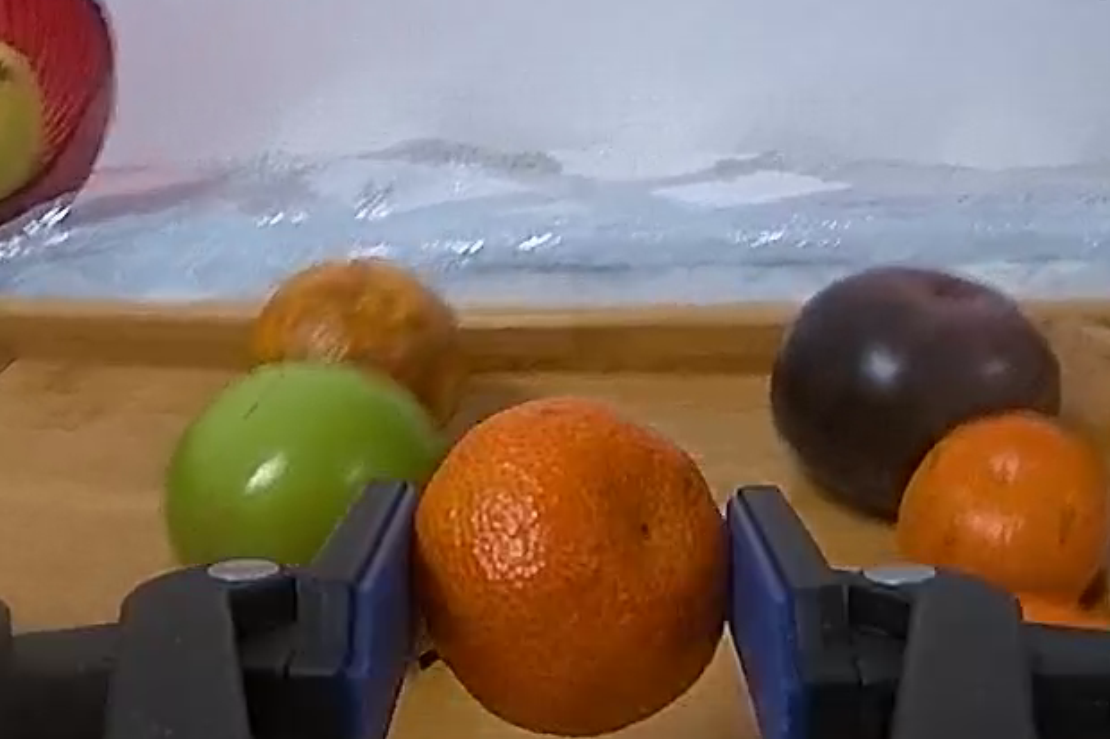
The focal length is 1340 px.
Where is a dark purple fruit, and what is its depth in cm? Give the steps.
Pixel: (894, 358)
Opposite edges: (788, 448), (1014, 303)
Size in the image = √((1014 - 788)² + (448 - 303)²) = 269 px
Actual size ≈ 5.9 cm
Depth = focal length × actual size / size in the image = 1340 × 5.9 / 269 = 29.4 cm
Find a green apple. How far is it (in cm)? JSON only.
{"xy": [287, 448], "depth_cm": 23.6}
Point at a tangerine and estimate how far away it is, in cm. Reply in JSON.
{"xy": [566, 535], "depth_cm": 12.5}
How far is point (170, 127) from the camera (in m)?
0.761
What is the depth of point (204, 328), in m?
0.382
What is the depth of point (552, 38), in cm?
70.3
